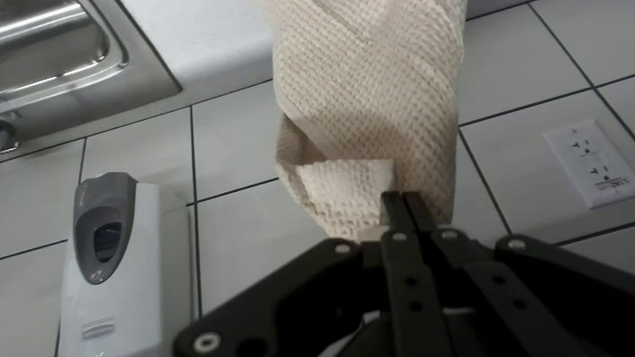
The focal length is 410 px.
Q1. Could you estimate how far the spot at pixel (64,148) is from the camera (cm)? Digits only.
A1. 71.7

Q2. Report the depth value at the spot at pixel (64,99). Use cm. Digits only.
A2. 68.5

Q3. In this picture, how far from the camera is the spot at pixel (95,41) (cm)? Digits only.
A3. 61.5

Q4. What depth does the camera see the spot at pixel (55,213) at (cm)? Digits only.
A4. 64.4

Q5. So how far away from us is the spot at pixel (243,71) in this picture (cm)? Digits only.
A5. 69.6

